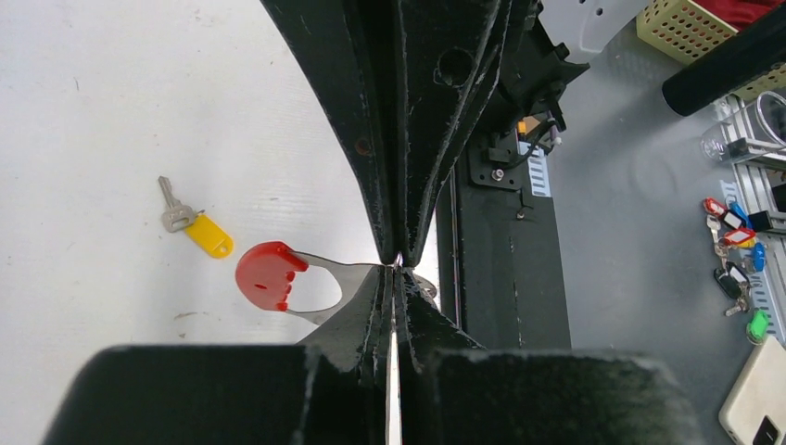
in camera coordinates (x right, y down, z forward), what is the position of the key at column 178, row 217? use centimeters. (-19.2, -0.8, 35.0)
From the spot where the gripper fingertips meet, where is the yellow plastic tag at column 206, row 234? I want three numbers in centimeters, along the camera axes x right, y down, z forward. (-16.8, -1.1, 20.4)
